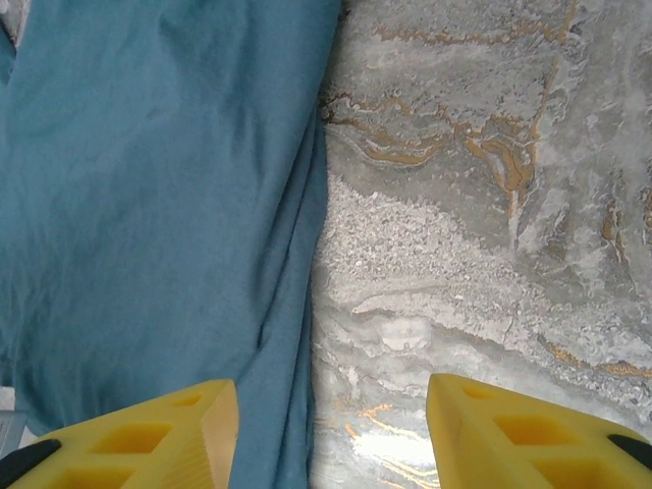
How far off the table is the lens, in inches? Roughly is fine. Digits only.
7
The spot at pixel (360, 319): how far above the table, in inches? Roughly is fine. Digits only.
0
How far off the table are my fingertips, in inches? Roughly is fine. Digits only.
4
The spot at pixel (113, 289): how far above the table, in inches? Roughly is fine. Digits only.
0
